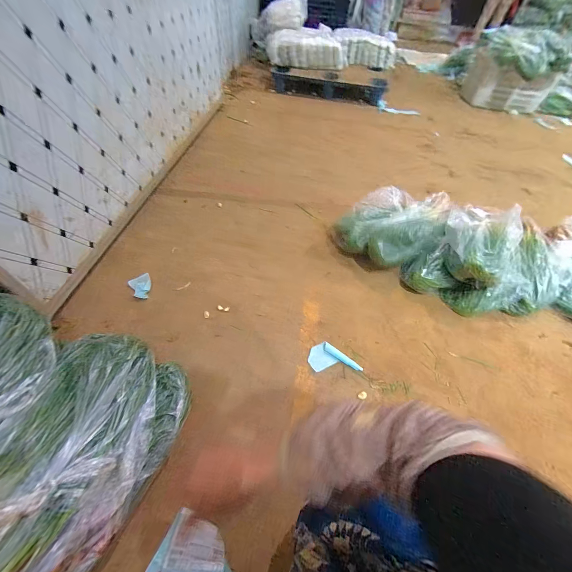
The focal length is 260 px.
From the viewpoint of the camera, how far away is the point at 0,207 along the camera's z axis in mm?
593

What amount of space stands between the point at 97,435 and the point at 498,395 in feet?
3.330

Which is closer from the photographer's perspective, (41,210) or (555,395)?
(41,210)

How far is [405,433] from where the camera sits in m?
0.239

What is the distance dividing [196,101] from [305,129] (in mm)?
663

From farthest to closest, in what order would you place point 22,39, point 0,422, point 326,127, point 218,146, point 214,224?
point 326,127 > point 218,146 > point 214,224 > point 22,39 > point 0,422

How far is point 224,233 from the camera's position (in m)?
1.099

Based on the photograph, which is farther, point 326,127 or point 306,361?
point 326,127

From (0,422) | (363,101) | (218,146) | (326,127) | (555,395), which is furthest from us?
(363,101)

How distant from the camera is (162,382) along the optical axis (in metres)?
0.641

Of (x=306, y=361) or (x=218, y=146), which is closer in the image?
(x=306, y=361)

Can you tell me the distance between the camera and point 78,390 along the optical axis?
528 millimetres

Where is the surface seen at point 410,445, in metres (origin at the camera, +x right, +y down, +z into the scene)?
(0.112, 0.144, 0.236)

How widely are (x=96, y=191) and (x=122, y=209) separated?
13.5cm

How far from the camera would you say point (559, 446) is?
27.01 inches

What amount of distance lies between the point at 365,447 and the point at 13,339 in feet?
2.332

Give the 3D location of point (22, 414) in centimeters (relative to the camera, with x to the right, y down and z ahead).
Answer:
(-50.8, 24.9, 50.4)

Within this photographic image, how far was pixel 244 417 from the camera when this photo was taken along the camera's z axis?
2.223ft

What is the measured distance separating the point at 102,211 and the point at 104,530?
0.862 m

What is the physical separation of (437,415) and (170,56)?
154.5 cm

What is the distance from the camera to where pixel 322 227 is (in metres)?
1.139

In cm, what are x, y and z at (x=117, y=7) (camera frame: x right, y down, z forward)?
(-51.8, -85.8, 80.4)

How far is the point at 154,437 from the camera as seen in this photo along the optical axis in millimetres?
569
